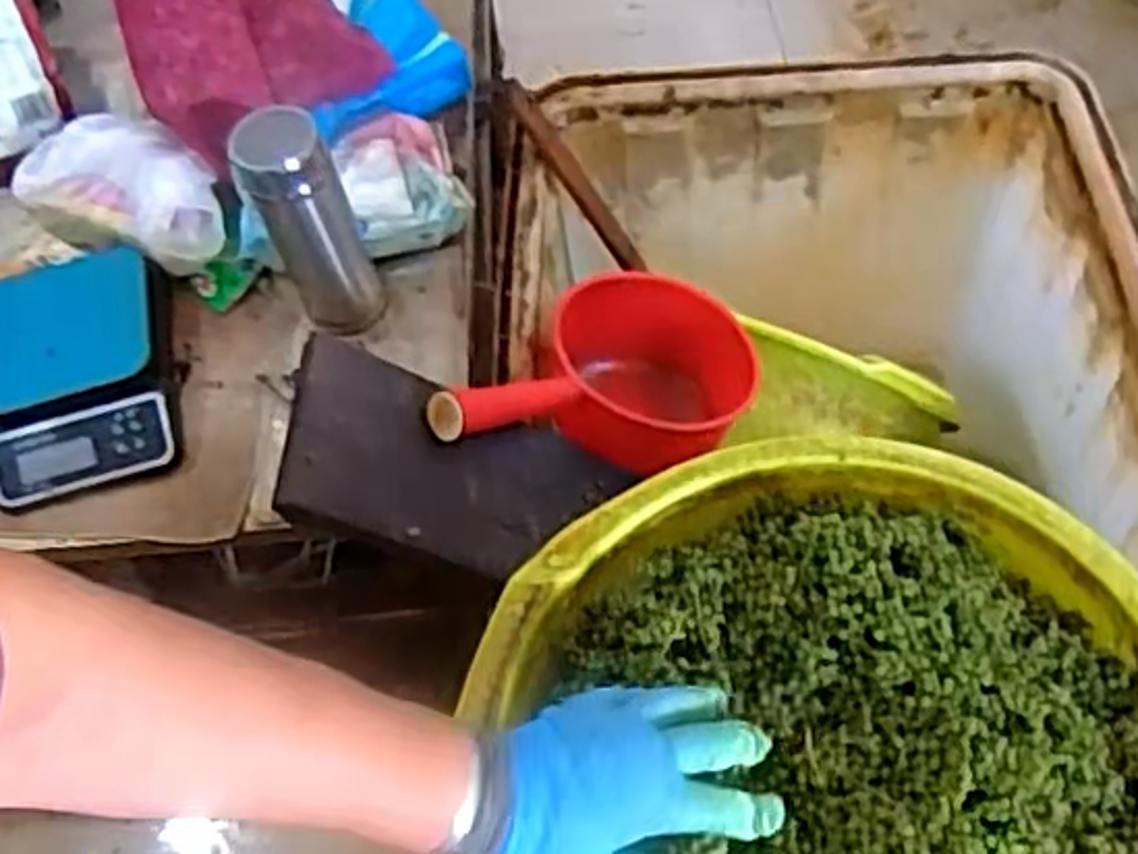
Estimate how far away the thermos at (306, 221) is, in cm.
98.5
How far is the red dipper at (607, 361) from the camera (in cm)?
96.7
